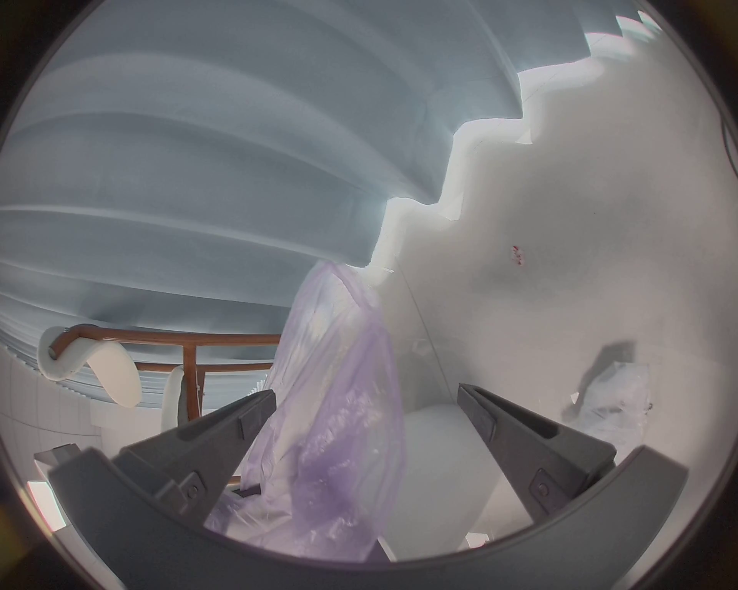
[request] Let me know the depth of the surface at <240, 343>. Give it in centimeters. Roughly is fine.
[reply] ~41 cm
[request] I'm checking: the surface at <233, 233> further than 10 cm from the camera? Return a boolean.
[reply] true
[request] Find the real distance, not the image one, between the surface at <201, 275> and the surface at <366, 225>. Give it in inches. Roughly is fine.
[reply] ~14 in
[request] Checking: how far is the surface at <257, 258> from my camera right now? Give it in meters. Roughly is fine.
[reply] ~0.40 m
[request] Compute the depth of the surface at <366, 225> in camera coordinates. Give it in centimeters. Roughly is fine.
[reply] ~41 cm
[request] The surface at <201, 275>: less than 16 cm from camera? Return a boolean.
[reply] false
